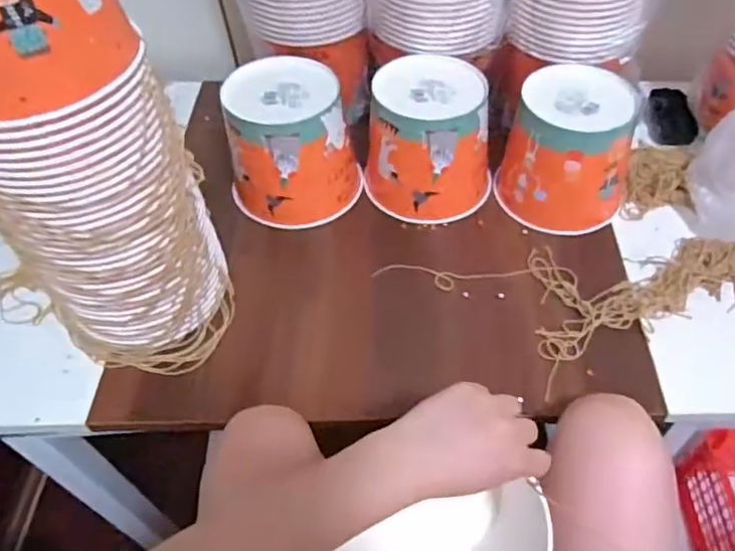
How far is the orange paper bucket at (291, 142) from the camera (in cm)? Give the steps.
Edges: (290, 55), (290, 230)
Physical span: about 20.8 cm
Span in pixels = 230 - 55 = 175 px
Focal length: about 590 px
Depth = focal length * physical span / span in pixels = 590 * 20.8 / 175 = 70.1 cm
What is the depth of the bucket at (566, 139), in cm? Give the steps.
Edges: (596, 67), (546, 233)
Physical span: about 20.9 cm
Span in pixels = sqrt((596 - 546)^2 + (233 - 67)^2) = 173 px
Depth = focal length * physical span / span in pixels = 590 * 20.9 / 173 = 71.3 cm
